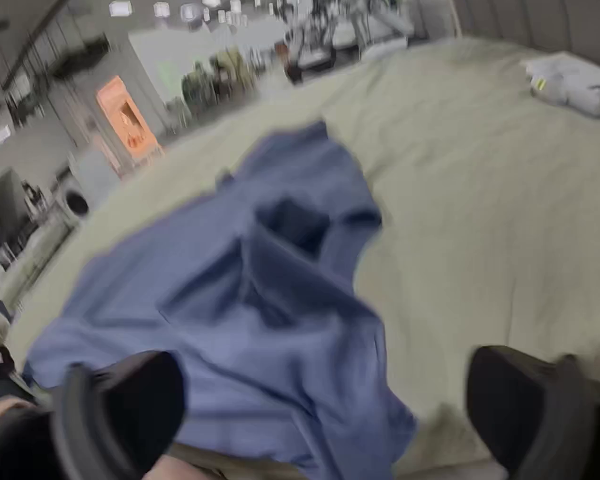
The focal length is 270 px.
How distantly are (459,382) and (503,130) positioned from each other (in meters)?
0.30

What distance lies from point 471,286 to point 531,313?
0.150 feet

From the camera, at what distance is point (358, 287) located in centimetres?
19.8

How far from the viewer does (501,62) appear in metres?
0.42

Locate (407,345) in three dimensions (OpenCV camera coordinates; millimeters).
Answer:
(66, 66, 151)

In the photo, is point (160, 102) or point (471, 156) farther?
point (160, 102)

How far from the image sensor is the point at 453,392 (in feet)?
0.39

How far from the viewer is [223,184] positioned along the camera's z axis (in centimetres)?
43.3

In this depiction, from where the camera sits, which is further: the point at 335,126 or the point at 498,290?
the point at 335,126

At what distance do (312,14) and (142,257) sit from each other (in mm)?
4154

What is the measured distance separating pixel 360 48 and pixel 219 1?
477.2 cm

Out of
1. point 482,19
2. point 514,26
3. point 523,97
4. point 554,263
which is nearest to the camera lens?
point 554,263

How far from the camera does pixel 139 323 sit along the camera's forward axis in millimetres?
261

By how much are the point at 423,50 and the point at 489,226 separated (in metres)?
0.93

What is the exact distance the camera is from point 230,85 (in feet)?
21.55

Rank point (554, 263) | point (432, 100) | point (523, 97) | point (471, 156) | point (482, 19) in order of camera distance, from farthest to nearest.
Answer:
point (482, 19) > point (432, 100) > point (523, 97) > point (471, 156) > point (554, 263)

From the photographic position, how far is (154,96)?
20.005 feet

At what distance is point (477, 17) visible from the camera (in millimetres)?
573

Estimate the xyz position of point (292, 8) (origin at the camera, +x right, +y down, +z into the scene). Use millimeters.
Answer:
(-169, -3221, 2845)

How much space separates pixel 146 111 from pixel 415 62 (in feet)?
26.19

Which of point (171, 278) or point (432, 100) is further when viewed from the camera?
point (432, 100)

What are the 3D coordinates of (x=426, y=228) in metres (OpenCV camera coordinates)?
(0.105, -0.009, 0.207)
